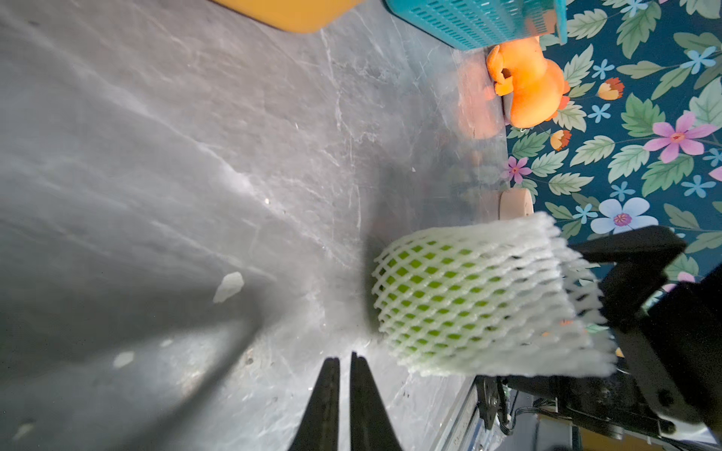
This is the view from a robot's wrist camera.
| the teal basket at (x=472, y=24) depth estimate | 23.7 centimeters |
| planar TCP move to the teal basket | right 11.7 centimeters and up 14.1 centimeters |
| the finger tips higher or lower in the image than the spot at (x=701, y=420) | higher |
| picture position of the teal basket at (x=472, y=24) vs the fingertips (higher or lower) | higher |
